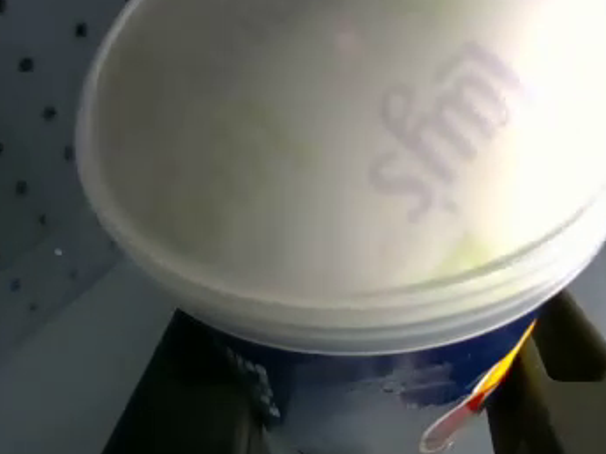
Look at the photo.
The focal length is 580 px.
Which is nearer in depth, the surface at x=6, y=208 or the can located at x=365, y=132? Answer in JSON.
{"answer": "can located at x=365, y=132"}
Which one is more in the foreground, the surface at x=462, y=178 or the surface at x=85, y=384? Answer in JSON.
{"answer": "surface at x=462, y=178"}
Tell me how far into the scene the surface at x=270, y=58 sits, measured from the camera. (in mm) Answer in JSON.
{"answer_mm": 70}
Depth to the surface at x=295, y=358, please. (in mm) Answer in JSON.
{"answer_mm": 66}
